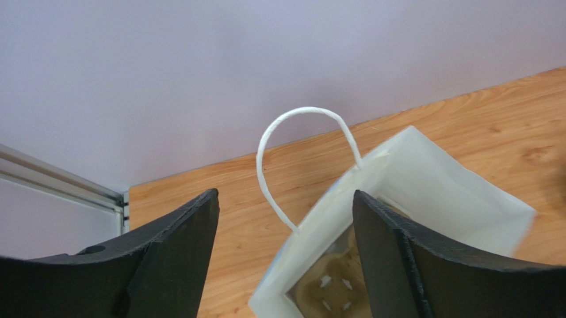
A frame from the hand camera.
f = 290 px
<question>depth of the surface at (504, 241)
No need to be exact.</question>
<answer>22 centimetres</answer>
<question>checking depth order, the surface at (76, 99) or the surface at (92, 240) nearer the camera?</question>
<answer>the surface at (76, 99)</answer>
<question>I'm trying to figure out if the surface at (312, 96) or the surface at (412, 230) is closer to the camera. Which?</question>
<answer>the surface at (412, 230)</answer>
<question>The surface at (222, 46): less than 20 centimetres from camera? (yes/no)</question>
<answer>no</answer>
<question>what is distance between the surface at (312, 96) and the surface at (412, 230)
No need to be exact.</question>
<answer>37 centimetres</answer>
